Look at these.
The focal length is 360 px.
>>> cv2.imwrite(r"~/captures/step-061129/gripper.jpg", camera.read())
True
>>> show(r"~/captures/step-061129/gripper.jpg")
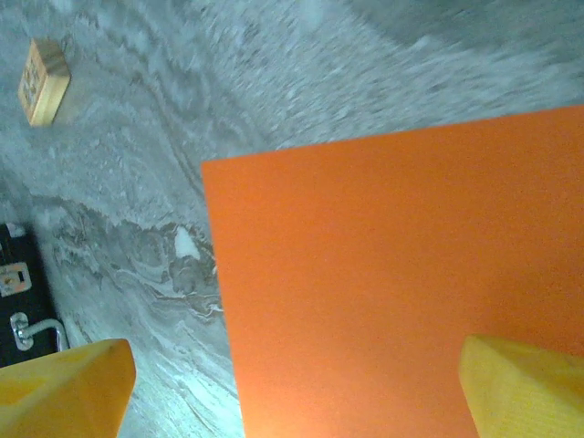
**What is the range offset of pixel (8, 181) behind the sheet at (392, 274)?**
By about 26.6 cm.

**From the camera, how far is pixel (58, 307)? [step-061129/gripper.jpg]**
Around 35.7 cm.

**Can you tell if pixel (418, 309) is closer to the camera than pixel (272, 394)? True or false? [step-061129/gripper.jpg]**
True.

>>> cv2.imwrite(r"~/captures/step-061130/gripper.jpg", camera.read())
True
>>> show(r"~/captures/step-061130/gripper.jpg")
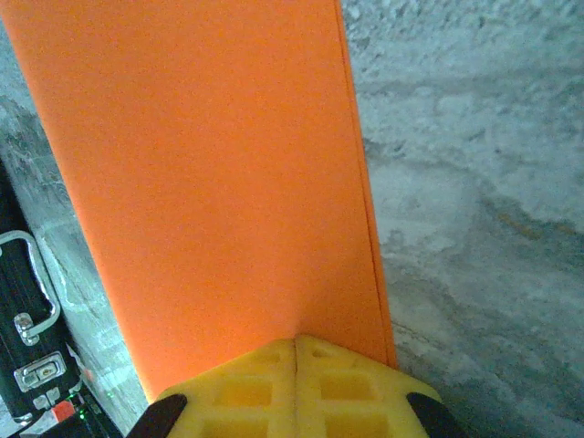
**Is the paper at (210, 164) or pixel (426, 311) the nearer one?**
Pixel (426, 311) is closer to the camera.

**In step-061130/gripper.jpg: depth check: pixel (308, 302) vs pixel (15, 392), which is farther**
It would be pixel (15, 392).

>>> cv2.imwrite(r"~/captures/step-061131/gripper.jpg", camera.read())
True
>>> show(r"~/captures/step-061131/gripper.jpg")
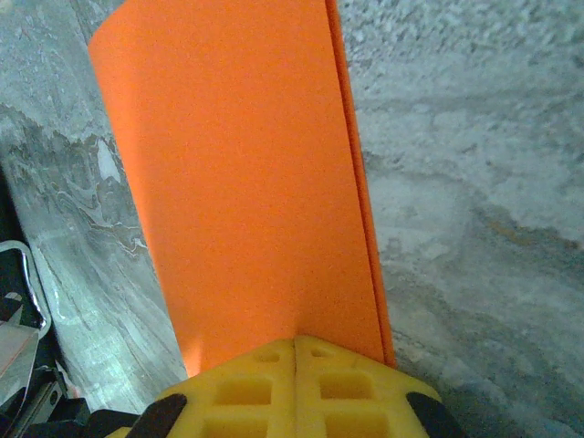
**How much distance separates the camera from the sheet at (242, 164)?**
Its depth is about 8.8 cm.

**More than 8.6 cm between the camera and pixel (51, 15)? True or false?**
True.

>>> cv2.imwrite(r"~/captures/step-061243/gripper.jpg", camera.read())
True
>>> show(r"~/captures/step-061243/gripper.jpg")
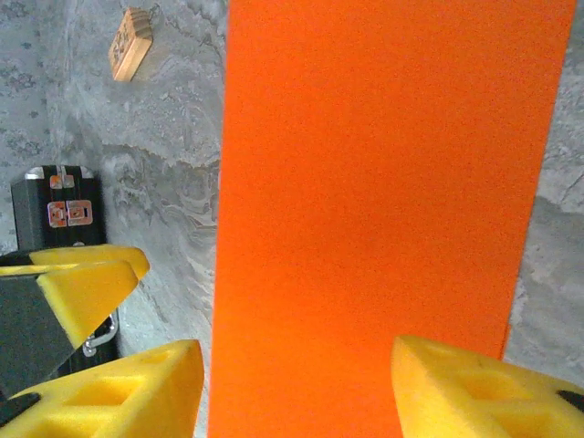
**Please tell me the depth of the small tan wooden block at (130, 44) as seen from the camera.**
28.3 cm from the camera.

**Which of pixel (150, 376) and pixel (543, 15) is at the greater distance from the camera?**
The more distant is pixel (543, 15).

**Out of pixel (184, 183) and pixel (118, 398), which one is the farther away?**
The farther one is pixel (184, 183).

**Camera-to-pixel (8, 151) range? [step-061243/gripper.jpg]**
Roughly 57.5 cm.

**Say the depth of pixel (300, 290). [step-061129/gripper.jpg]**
Approximately 14.3 cm.

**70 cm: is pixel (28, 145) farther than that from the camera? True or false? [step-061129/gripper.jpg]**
False.

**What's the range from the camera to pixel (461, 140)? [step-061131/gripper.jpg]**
Roughly 5.4 cm.

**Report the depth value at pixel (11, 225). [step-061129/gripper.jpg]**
Somewhere near 33.7 cm.

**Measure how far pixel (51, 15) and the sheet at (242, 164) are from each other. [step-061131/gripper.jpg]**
Around 13.2 cm, point to point.

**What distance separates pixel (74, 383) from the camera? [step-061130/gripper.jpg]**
It's roughly 39.0 cm from the lens.

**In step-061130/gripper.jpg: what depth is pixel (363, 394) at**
Around 7.1 cm.

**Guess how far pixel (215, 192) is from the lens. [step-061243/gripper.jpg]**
The depth is 24.0 cm.

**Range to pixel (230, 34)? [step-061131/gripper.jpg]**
7.8 cm from the camera.

